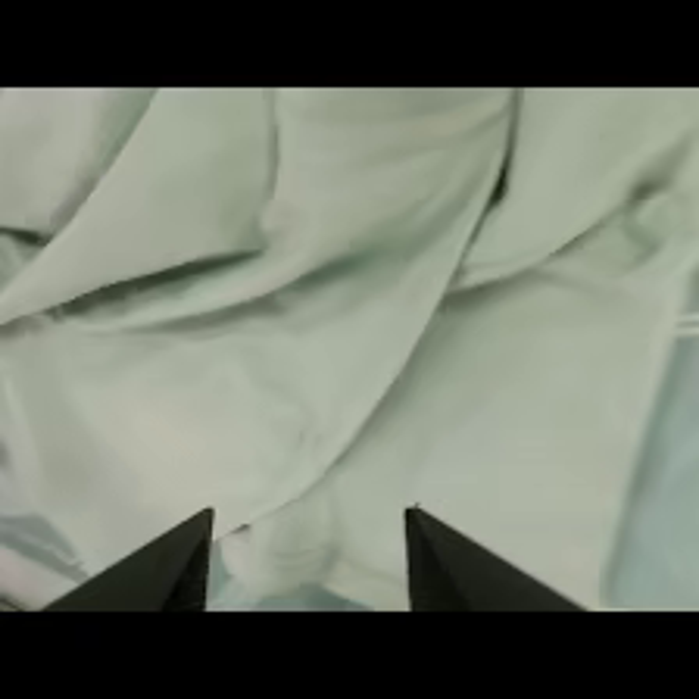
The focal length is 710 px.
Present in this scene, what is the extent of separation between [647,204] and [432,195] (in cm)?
6.9

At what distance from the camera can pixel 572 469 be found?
26.6 centimetres

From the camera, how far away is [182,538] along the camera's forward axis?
0.169 metres

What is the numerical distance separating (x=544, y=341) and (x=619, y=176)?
6.0cm

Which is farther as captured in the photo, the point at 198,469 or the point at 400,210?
the point at 198,469

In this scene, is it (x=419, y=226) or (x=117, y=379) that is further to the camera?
(x=117, y=379)

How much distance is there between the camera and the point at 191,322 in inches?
13.13

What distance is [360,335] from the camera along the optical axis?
0.289 metres

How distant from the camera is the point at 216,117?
11.06 inches

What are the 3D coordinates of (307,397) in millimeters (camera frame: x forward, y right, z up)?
(315, 2, -4)

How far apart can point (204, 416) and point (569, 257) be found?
18.9 centimetres

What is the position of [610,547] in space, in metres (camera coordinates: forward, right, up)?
(0.270, 0.115, -0.060)

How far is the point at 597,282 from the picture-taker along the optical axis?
237mm

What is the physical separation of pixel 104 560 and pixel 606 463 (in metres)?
0.295

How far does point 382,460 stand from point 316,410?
0.036 m

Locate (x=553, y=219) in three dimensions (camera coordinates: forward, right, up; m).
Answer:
(0.236, 0.083, 0.056)

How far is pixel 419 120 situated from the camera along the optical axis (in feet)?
0.801

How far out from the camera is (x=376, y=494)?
318mm

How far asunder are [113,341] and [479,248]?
0.645 ft

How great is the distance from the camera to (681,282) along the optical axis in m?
0.224
